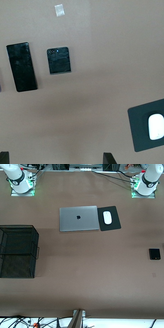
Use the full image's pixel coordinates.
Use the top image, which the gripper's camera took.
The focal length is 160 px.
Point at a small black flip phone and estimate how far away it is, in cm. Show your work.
Pixel: (58, 60)
Edges: (57, 47), (60, 73)
Apparent size = √((60 − 57)² + (73 − 47)²) = 26 px
Actual size ≈ 8.4 cm
Depth = focal length × actual size / apparent size = 160 × 8.4 / 26 = 51.7 cm
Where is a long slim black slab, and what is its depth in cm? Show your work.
Pixel: (21, 67)
Edges: (17, 43), (27, 91)
Apparent size = √((27 − 17)² + (91 − 43)²) = 49 px
Actual size ≈ 15.8 cm
Depth = focal length × actual size / apparent size = 160 × 15.8 / 49 = 51.6 cm
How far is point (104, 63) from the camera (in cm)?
53.6
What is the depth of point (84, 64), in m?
0.535
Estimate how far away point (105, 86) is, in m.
0.561
